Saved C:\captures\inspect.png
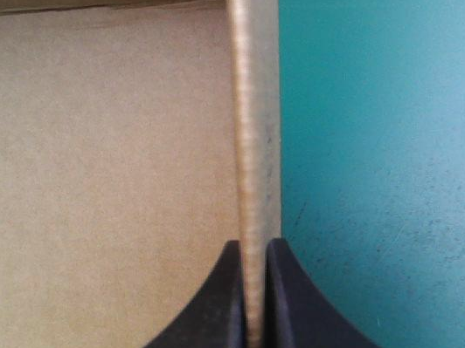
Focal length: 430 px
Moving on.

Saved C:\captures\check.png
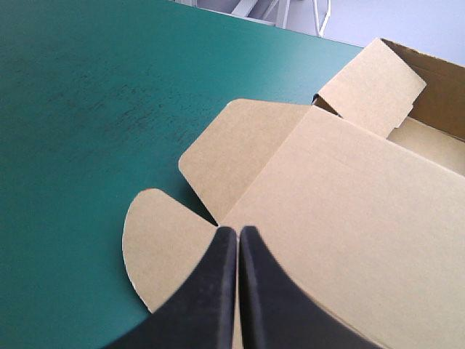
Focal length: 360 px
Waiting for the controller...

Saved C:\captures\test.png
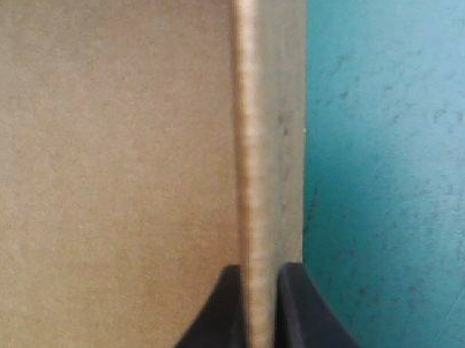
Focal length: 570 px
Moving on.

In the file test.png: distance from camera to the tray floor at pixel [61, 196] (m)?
0.200
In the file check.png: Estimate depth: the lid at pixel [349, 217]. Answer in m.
0.314
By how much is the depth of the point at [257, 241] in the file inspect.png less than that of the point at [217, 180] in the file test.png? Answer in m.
0.087
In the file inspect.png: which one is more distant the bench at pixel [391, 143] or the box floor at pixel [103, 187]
bench
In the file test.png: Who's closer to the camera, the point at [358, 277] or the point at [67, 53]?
point at [67, 53]
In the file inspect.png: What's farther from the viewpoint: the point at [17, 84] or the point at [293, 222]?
point at [293, 222]
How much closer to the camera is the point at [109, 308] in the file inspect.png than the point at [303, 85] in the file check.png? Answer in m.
0.406
